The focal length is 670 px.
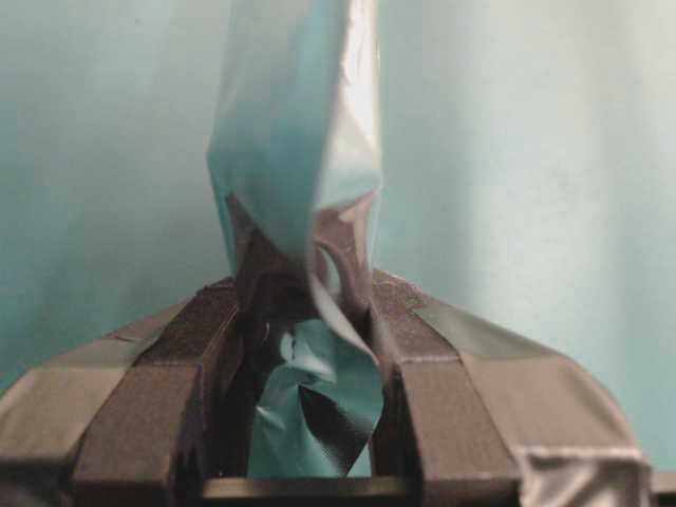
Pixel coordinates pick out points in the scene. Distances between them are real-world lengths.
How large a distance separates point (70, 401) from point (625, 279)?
14.4 cm

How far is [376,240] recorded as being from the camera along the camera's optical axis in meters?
0.17

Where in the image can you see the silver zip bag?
(302, 160)

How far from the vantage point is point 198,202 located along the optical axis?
16.8cm

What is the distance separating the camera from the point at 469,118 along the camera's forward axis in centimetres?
19.4

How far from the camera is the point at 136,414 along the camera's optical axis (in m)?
0.08

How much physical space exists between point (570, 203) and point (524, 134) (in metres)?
0.03

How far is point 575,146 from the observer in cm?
19.4

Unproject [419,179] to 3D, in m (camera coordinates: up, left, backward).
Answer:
(0.019, -0.025, -0.181)

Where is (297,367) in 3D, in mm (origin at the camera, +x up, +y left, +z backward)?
(-21, 5, -117)

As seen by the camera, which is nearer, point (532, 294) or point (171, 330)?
point (171, 330)

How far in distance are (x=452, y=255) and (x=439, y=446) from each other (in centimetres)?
10.5

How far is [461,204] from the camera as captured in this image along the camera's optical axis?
17.9 cm

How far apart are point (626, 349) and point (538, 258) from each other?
31 mm

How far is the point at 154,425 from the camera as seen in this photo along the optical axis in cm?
7.4

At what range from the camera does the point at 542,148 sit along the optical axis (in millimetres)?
192

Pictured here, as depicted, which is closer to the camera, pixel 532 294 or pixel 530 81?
pixel 532 294

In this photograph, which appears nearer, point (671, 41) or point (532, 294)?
point (532, 294)
